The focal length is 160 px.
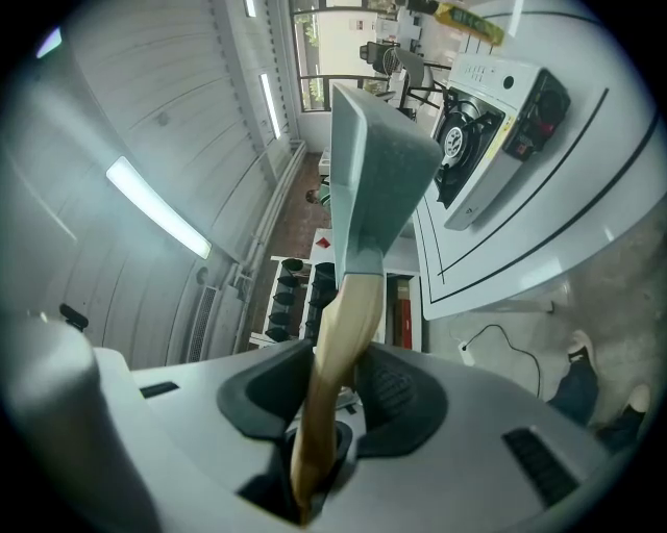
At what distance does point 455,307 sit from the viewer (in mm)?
306

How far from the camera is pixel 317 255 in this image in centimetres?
187.6

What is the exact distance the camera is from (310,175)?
3.365 m

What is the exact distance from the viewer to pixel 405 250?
6.308 ft

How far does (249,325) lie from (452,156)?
261.9 centimetres

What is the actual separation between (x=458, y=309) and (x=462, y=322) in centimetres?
114.7

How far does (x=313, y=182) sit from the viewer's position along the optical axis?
326.4 cm

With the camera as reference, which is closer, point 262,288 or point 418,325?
point 418,325

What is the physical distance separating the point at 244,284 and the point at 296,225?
1367 mm

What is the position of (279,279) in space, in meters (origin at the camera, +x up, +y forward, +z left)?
(-0.169, 1.667, 0.592)

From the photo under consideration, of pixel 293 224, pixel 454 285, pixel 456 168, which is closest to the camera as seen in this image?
pixel 456 168

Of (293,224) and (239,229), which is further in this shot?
(293,224)

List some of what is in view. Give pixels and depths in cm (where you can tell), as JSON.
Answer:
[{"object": "handle", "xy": [341, 334], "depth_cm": 7.3}, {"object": "pan", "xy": [376, 172]}]

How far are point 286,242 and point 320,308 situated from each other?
152.7 cm

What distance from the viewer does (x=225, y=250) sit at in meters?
1.803

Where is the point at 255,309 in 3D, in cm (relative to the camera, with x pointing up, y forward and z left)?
(-68.6, 217.2, 117.0)

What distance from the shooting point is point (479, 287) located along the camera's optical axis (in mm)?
241

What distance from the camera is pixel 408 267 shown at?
1831 millimetres
